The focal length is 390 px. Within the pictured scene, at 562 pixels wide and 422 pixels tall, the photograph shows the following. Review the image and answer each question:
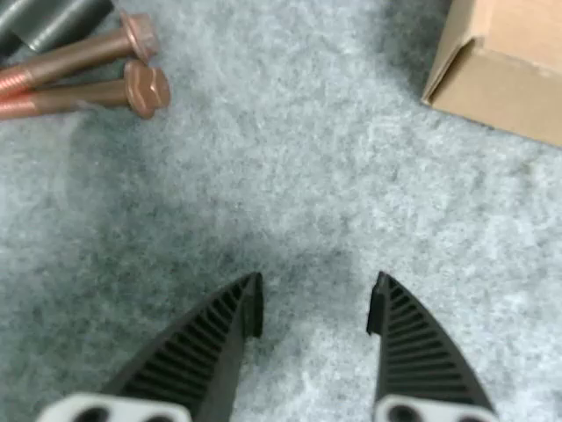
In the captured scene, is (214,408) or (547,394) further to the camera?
(547,394)

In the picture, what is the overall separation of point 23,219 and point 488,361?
0.166m

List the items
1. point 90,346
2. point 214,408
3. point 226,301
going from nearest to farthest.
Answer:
1. point 214,408
2. point 226,301
3. point 90,346

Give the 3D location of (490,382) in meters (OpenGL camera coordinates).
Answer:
(0.064, -0.055, -0.128)

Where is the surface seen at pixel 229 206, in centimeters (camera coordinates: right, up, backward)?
(-2.2, 0.2, -14.0)

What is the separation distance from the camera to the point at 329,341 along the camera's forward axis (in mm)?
131

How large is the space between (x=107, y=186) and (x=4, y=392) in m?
0.076

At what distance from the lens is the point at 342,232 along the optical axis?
0.137 metres

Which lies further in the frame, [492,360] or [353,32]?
[353,32]

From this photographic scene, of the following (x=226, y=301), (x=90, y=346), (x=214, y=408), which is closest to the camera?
(x=214, y=408)

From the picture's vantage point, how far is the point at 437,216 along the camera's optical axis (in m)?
0.137

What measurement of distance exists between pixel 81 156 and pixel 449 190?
0.132 m

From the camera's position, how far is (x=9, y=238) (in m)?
0.139

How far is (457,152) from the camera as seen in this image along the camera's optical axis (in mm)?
141

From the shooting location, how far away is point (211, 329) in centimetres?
10.0

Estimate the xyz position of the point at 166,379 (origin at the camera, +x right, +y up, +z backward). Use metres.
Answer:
(-0.026, -0.035, -0.083)

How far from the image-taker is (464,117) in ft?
0.465

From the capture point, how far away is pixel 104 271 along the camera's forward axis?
137 millimetres

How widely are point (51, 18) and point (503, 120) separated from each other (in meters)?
0.165

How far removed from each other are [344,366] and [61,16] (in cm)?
16.1

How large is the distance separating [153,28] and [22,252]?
0.092 metres

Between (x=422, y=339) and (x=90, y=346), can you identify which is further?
(x=90, y=346)

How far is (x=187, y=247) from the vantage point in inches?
5.42
